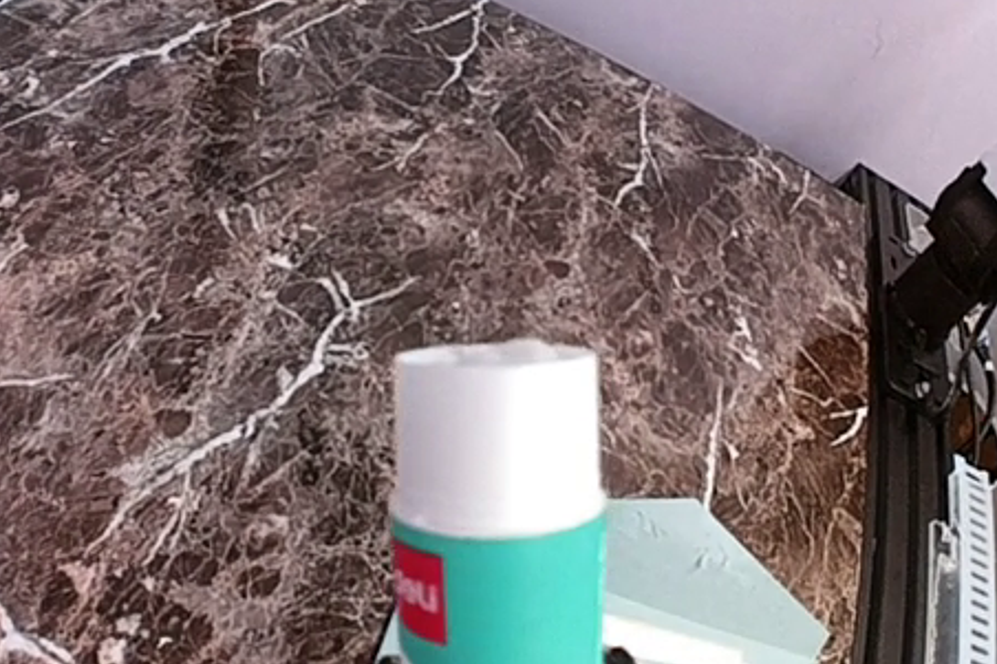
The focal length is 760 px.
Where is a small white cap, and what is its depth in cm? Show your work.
Pixel: (497, 422)
Edges: (399, 444), (597, 434)
Apparent size = √((597 − 399)² + (444 − 434)²) = 198 px
Actual size ≈ 1.9 cm
Distance from the camera = focal length × actual size ÷ apparent size = 760 × 1.9 ÷ 198 = 7.3 cm
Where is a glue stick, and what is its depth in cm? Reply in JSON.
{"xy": [497, 499], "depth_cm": 6.8}
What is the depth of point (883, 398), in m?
0.491
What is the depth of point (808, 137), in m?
0.721
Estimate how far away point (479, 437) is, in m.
0.069
